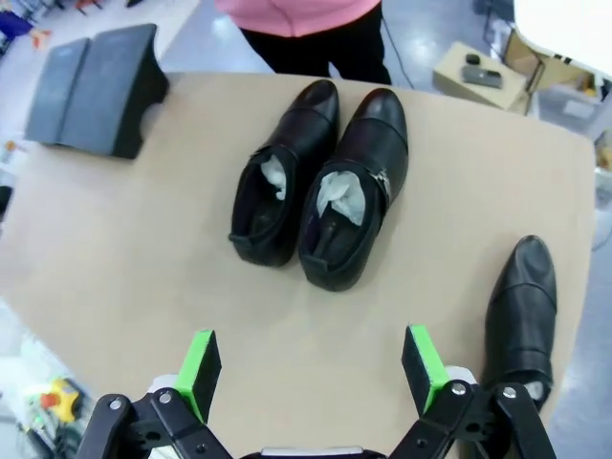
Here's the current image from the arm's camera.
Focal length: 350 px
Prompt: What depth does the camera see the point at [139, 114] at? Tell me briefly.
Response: Somewhere near 0.535m.

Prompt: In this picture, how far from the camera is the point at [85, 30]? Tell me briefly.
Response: About 2.551m.

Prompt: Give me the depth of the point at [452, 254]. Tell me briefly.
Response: Depth: 0.389m.

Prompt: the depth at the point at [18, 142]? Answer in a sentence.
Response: It's roughly 2.291m from the lens.

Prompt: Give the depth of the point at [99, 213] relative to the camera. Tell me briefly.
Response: 0.559m, roughly.

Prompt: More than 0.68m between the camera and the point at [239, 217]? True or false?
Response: false

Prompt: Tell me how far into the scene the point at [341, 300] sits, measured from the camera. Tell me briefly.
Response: Around 0.411m.

